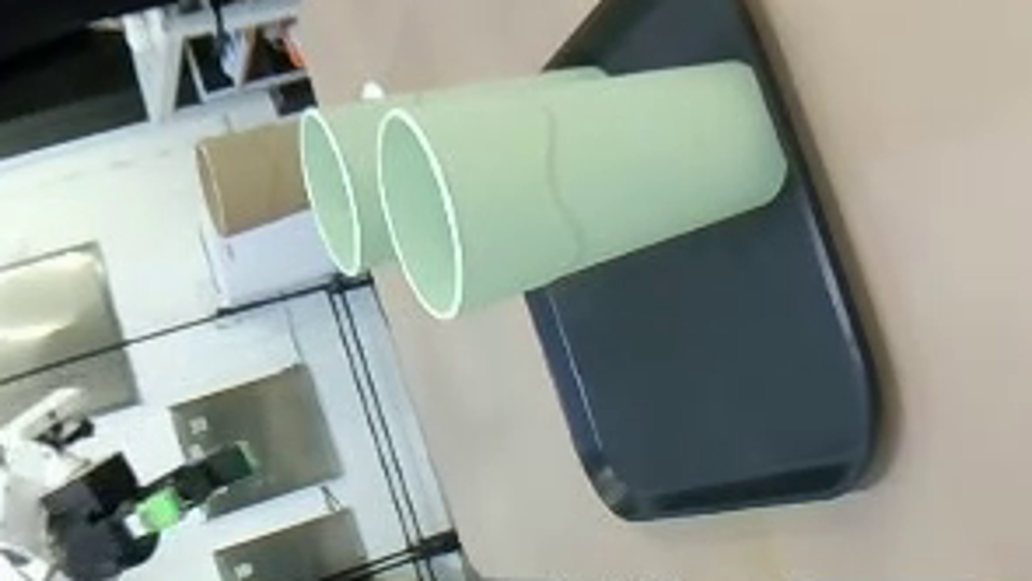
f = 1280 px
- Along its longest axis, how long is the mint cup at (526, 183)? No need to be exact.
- 0.17m
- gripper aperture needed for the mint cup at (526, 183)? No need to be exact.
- 0.08m
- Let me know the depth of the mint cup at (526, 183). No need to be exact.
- 0.47m
